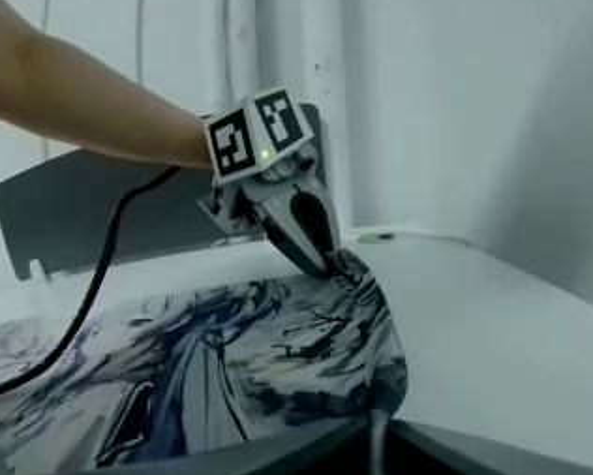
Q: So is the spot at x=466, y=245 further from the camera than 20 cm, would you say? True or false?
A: true
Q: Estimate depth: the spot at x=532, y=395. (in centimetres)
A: Estimated at 11.0 cm.
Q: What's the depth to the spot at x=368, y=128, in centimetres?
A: 62.1 cm, roughly.
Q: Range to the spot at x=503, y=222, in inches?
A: Somewhere near 13.9 in.
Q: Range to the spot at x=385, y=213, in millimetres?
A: About 671 mm from the camera.
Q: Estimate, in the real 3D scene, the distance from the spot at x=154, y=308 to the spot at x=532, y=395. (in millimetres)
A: About 368 mm apart.
